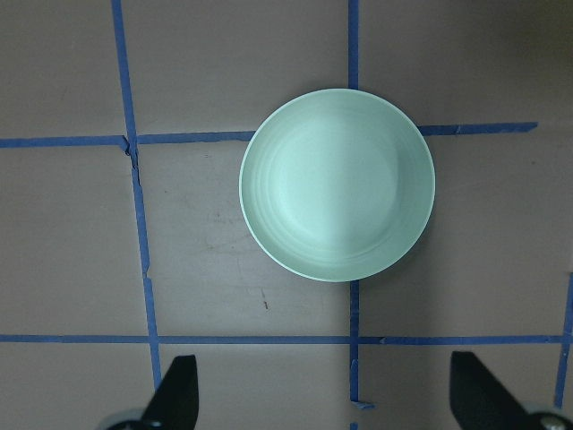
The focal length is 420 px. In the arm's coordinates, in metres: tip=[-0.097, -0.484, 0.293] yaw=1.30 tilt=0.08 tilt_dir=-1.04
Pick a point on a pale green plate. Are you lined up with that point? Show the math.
Pale green plate: at (338, 184)
Where the gripper would land: (316, 222)
Error right in the image ≈ 0.024 m
Error up in the image ≈ 0.042 m
Image right, in the arm's axes = (cos(yaw), sin(yaw)) = (cos(1.30), sin(1.30)) = (0.267, 0.964)
Image up, in the arm's axes = (-sin(yaw), cos(yaw)) = (-0.964, 0.267)
Move = error right · image right + error up · image up = 0.024 · (0.267, 0.964) + 0.042 · (-0.964, 0.267) = (-0.034, 0.034) m
Goal = tip + move = (-0.097, -0.484) + (-0.034, 0.034) = (-0.131, -0.450) m
Length of the move = √((-0.034)² + 0.034²) = 0.048 m
Lined up (within 0.02 m)? 0.048 ≥ 0.02, so no
